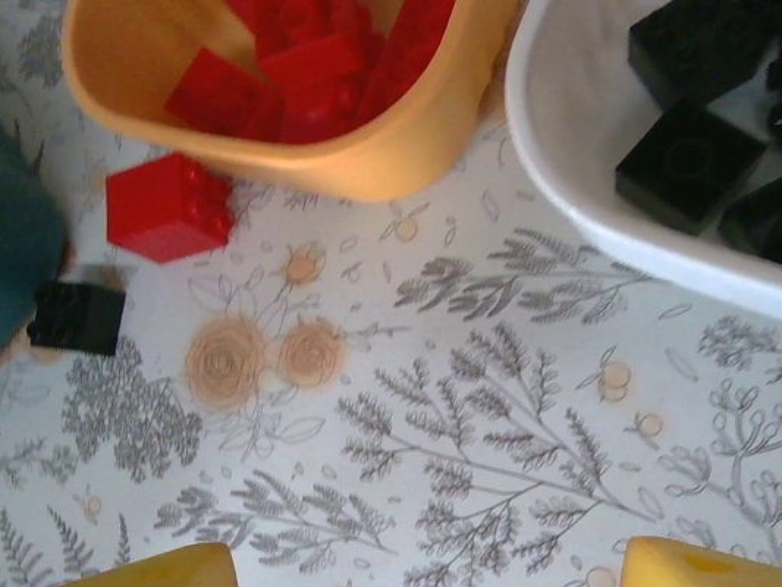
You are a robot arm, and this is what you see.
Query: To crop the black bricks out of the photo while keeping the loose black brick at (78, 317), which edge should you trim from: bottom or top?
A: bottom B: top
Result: B
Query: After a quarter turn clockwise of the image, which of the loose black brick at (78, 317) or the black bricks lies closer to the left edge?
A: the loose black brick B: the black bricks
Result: A
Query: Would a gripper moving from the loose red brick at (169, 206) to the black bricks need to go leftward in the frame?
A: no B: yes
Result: A
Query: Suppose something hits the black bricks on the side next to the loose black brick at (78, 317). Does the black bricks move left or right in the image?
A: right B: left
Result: A
